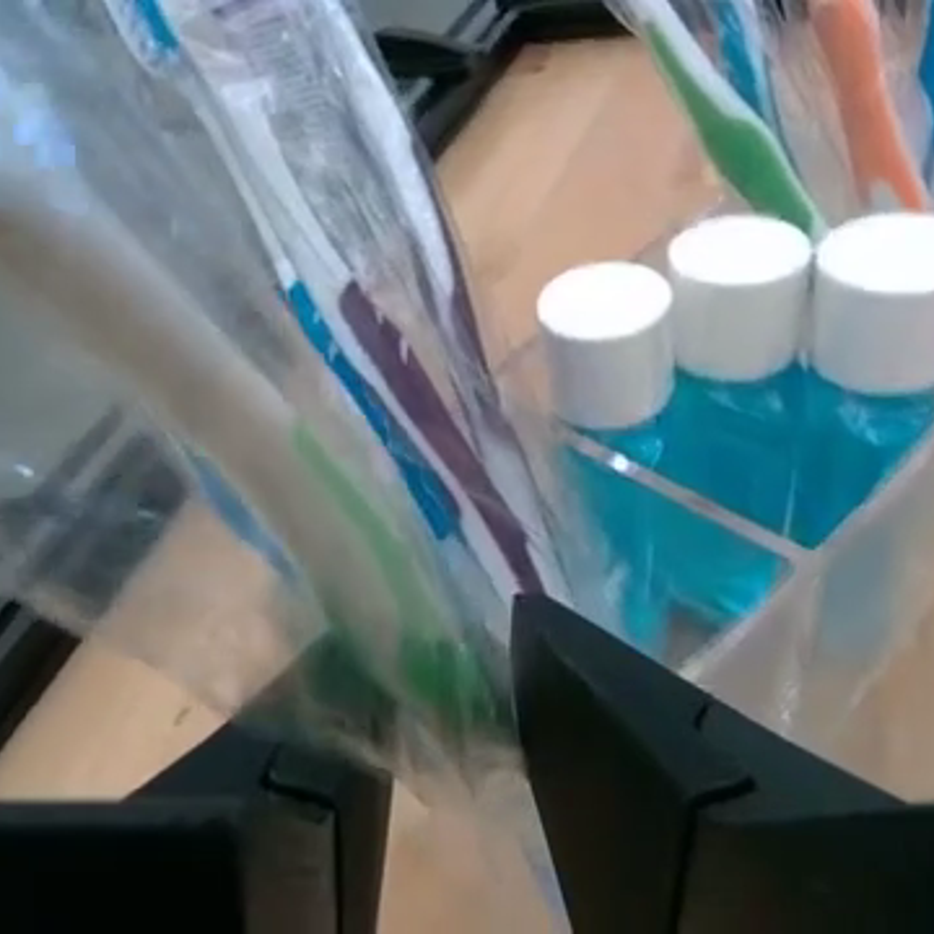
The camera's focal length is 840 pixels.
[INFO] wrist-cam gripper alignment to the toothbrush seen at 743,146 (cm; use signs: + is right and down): [+5.6, -6.0]
